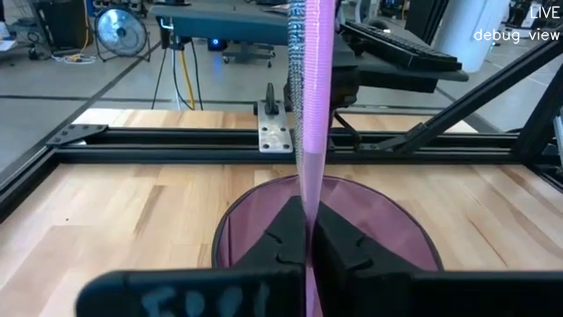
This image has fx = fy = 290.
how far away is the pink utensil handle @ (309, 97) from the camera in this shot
about 7.9 centimetres
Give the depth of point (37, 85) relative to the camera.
about 271.8 centimetres
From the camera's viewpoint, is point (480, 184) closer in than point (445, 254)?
no
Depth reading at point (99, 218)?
about 31.8 centimetres
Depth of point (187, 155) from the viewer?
about 41.3 centimetres
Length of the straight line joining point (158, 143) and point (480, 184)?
about 49.3 centimetres
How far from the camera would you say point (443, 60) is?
about 64.9 centimetres
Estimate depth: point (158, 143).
about 44.5 centimetres
